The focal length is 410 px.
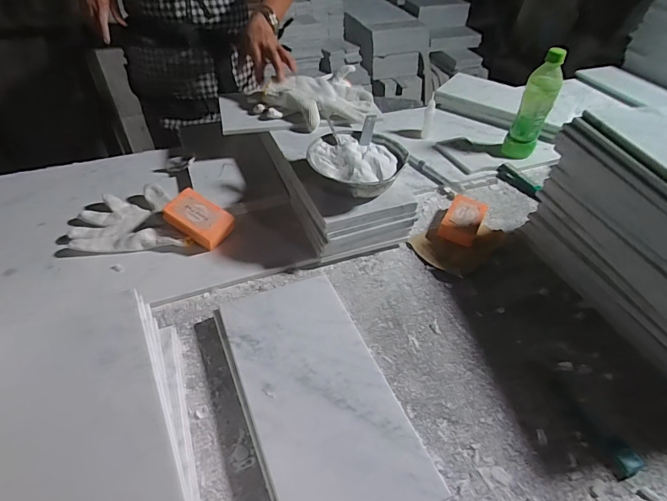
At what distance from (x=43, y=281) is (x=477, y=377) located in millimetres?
578

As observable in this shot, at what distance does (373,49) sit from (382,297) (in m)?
1.829

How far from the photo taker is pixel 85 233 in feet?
2.060

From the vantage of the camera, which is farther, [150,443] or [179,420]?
[179,420]

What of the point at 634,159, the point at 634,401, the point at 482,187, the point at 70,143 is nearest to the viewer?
the point at 634,401

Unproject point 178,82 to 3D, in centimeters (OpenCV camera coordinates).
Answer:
(-38.3, -41.5, 101.5)

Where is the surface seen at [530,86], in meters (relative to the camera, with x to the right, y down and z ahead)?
(0.405, -0.336, 0.844)

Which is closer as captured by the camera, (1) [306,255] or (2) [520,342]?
(2) [520,342]

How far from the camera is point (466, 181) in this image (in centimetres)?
82.8

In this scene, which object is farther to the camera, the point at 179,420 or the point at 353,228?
the point at 353,228

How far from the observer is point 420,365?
0.516 metres

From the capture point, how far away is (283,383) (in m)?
0.453

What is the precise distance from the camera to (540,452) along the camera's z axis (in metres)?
0.447

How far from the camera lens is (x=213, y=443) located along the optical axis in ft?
1.420

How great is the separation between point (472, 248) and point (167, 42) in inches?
33.45

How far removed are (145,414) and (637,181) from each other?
2.013 feet

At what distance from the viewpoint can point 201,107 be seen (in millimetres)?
1052

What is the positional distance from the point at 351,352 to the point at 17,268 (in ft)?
1.563

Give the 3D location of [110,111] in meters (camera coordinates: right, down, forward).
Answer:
(-0.865, -0.537, 1.589)

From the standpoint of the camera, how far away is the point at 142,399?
1.211 feet

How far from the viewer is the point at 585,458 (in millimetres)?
442

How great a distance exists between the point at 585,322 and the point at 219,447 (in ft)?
1.665

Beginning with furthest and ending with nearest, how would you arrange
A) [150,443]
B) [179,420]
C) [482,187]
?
[482,187] > [179,420] > [150,443]
